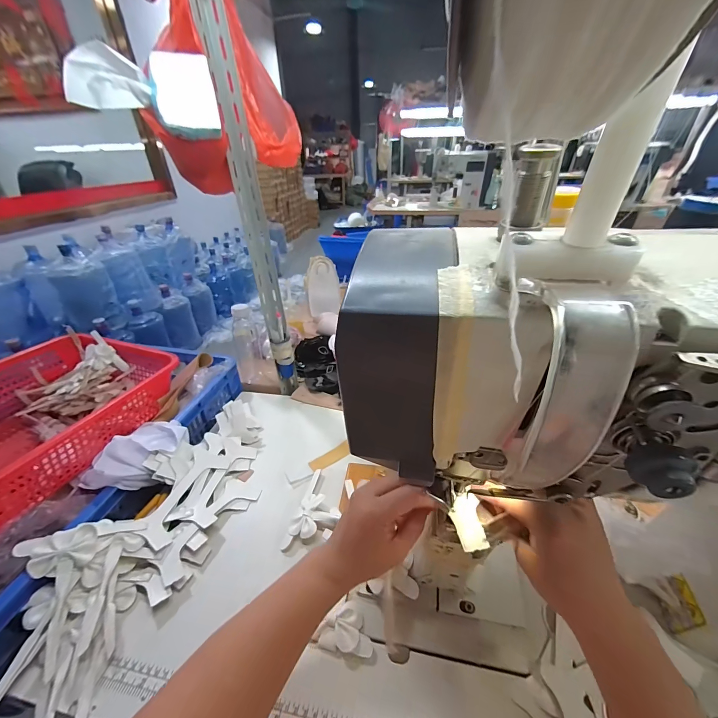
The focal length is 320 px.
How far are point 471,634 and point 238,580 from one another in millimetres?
298

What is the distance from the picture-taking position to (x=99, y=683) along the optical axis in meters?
0.343

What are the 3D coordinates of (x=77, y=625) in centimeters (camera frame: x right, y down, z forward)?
(-32.8, 31.0, 37.2)

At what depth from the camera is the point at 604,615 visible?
0.235 m

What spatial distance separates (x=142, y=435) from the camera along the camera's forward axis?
527 millimetres

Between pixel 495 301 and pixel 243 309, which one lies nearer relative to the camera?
pixel 495 301

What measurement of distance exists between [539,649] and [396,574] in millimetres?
168

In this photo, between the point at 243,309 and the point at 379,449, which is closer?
the point at 379,449

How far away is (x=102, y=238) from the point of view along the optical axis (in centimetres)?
173.3

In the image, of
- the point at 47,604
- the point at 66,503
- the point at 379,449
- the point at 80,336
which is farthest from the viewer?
the point at 80,336

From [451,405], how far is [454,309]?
53 mm

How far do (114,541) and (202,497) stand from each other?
11.6 centimetres

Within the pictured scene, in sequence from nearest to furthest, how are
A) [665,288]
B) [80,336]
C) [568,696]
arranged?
1. [665,288]
2. [568,696]
3. [80,336]

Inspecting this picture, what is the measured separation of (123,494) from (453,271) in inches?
23.73

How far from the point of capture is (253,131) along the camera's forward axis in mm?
498

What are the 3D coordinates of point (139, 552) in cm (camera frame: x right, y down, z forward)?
(-29.5, 26.1, 42.9)

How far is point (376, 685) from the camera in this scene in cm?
33.6

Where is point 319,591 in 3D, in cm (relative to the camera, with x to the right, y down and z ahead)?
(-3.6, 21.4, 29.3)

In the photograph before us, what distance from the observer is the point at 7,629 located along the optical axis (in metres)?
0.380

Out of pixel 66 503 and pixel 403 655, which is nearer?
pixel 403 655

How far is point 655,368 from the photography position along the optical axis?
12.7 cm

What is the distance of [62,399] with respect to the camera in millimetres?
644

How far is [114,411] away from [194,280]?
2.007 m
